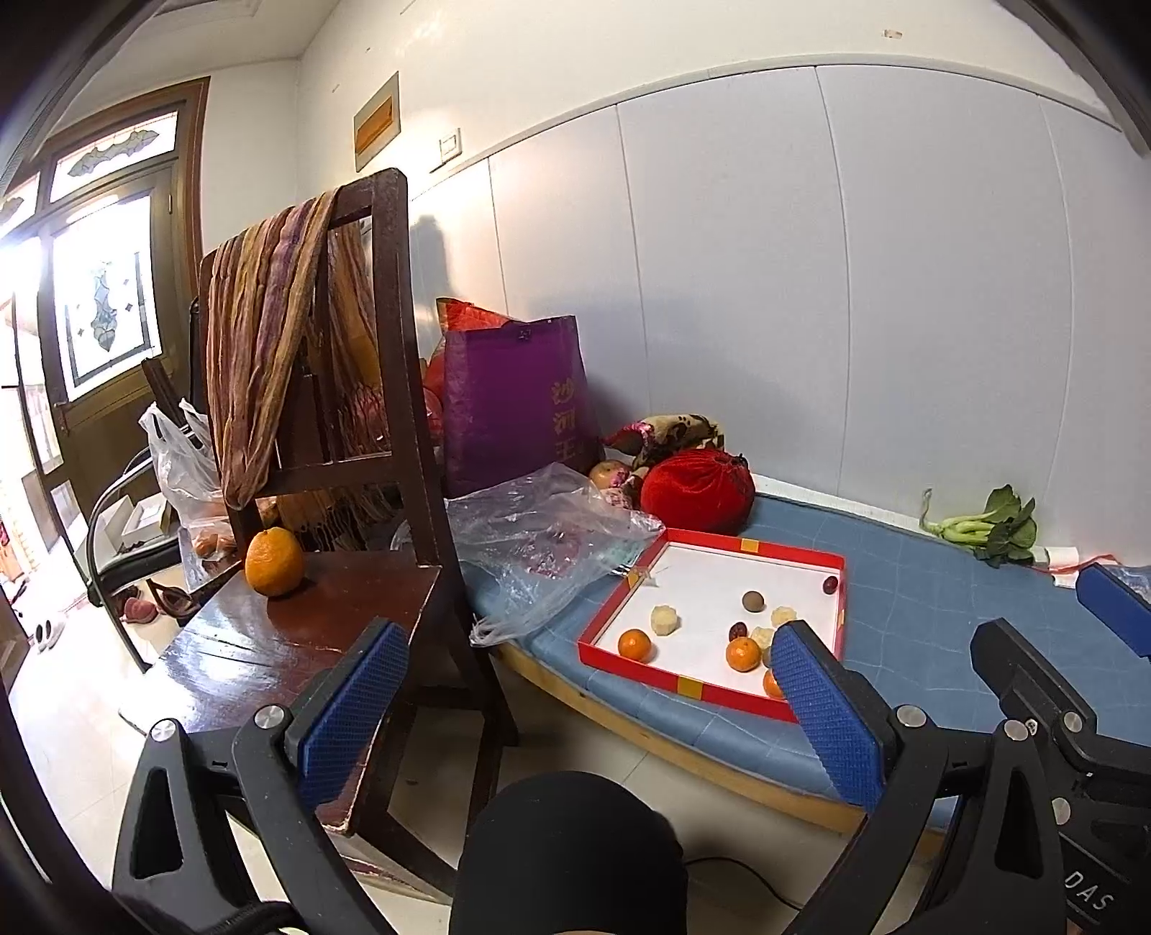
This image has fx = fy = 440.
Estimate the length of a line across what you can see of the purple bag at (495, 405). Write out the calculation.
Real span ≈ 23.0 cm
Edge pixels: (444, 415), (587, 389)
Span in pixels = √((587 - 444)² + (415 - 389)²) = 145 px
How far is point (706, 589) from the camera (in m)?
0.520
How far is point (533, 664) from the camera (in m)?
0.501
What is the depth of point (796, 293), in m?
0.577
